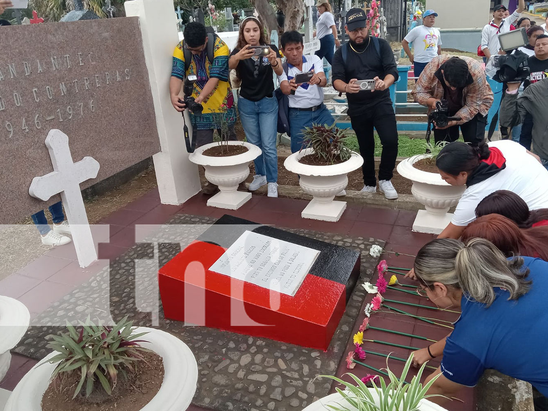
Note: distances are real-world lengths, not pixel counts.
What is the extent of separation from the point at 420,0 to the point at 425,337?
28.8 metres

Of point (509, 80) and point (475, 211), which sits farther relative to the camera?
point (509, 80)

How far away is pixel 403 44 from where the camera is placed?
733 centimetres

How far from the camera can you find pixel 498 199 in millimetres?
2207

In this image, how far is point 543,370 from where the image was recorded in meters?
1.55

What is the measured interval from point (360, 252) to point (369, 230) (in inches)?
19.6

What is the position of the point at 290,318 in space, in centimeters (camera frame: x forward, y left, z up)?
(237, -9, -63)

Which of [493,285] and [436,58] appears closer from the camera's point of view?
[493,285]

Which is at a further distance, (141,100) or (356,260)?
(141,100)

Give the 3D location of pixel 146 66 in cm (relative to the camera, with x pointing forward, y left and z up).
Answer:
(396, 118, 128)

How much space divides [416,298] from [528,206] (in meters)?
0.89

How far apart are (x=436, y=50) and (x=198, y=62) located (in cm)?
488

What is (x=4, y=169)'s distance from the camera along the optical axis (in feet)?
9.20

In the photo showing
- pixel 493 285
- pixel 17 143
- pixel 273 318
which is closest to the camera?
pixel 493 285

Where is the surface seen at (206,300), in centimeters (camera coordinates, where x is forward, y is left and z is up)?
(253, 39, -56)

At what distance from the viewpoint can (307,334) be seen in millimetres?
2392

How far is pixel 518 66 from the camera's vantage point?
14.4ft

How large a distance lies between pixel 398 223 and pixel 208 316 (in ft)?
6.48

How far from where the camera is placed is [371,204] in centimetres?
415

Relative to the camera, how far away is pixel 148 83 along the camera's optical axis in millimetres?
4013

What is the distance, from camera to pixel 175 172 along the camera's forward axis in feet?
14.3

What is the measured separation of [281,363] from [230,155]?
2.33 meters

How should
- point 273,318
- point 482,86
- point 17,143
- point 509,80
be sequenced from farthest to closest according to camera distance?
point 509,80, point 482,86, point 17,143, point 273,318
